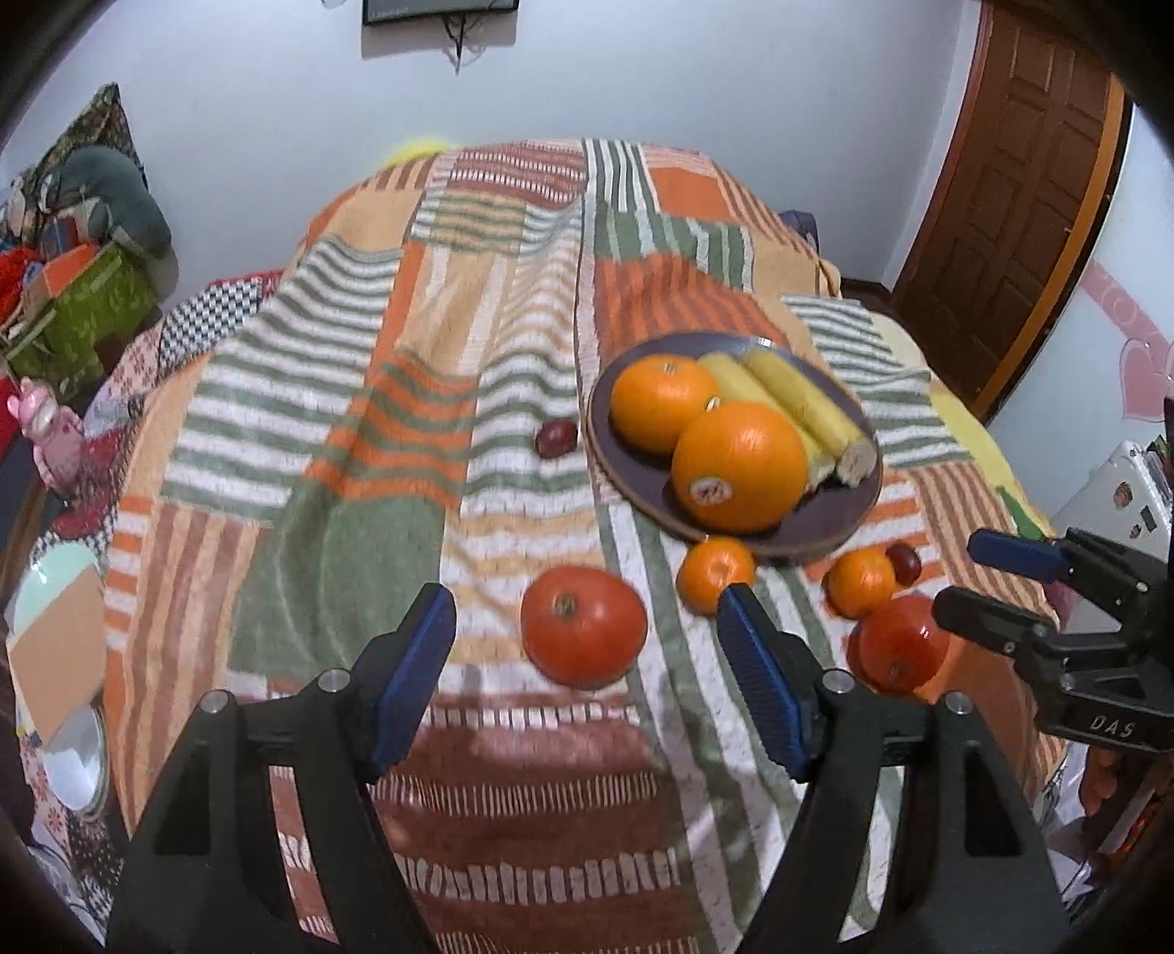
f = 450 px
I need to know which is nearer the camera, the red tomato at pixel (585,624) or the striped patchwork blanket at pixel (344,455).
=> The nearer one is the red tomato.
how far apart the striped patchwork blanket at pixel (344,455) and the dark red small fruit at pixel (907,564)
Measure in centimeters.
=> ~32.2 centimeters
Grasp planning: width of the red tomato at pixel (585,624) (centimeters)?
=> Close to 4.9 centimeters.
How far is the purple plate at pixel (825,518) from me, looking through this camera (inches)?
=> The depth is 9.0 inches.
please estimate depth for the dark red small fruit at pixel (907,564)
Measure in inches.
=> About 8.2 inches.
